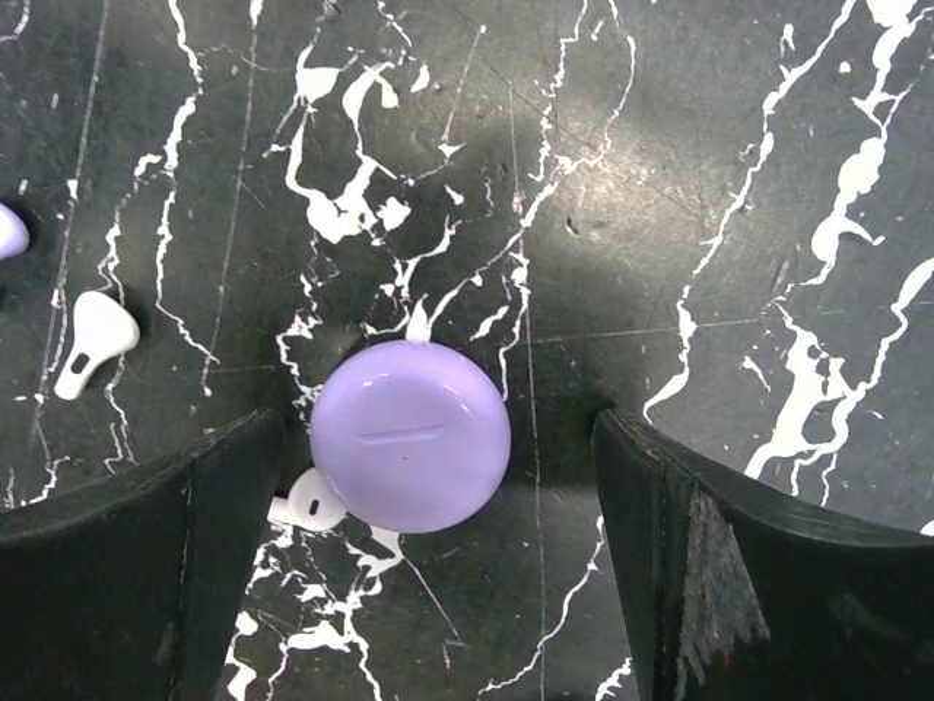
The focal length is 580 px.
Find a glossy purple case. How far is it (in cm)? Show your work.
Position in the image: (409, 435)
Edge pixels: (310, 436), (510, 436)
Apparent size = 510 - 310 = 200 px
Real size ≈ 4.8 cm
Distance = focal length * real size / apparent size = 580 * 4.8 / 200 = 13.9 cm
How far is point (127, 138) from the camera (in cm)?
13.5
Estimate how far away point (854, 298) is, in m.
0.141
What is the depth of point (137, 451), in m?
0.160
